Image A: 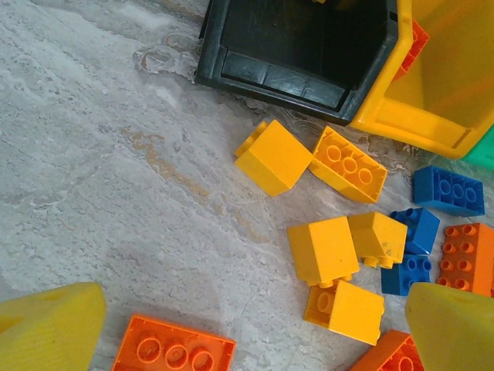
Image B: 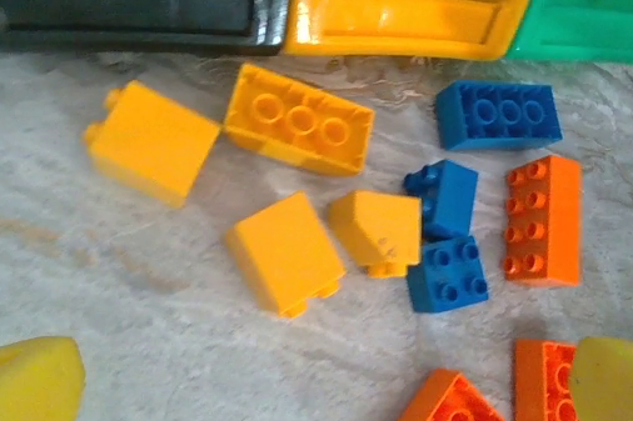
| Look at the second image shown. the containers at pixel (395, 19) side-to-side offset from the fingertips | Right 3.1 cm |
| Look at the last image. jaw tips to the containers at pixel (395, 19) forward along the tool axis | 16.5 cm |
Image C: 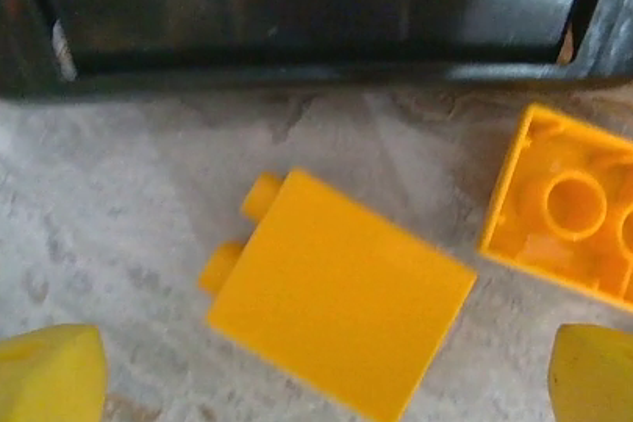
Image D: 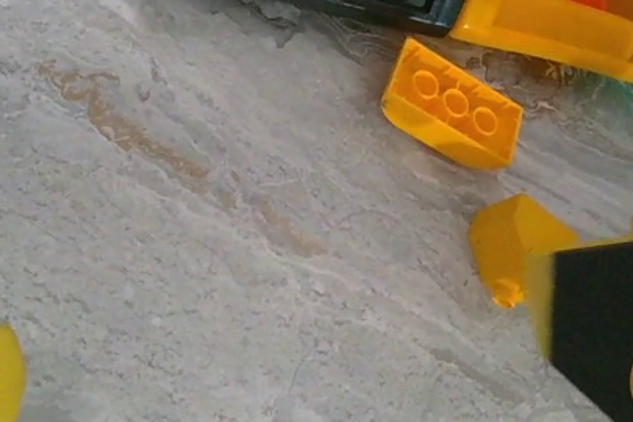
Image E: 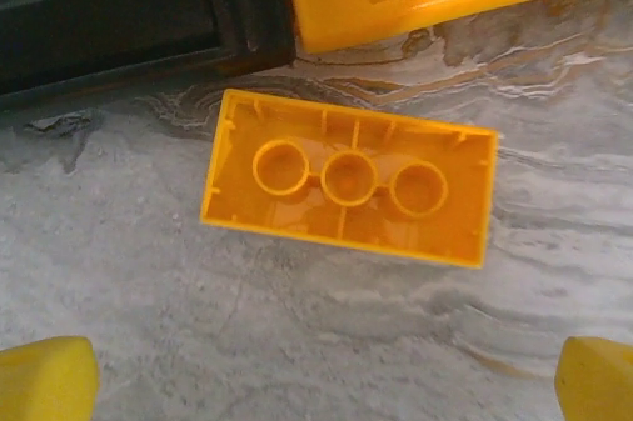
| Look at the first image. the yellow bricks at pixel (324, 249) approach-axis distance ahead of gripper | 9.2 cm |
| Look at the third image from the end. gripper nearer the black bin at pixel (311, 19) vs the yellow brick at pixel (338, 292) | The yellow brick |
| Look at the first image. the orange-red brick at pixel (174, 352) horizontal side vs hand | Left |
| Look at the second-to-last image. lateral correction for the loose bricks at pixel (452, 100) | Right 5.6 cm |
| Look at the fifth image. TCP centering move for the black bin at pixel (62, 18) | Left 5.4 cm; up 5.9 cm |
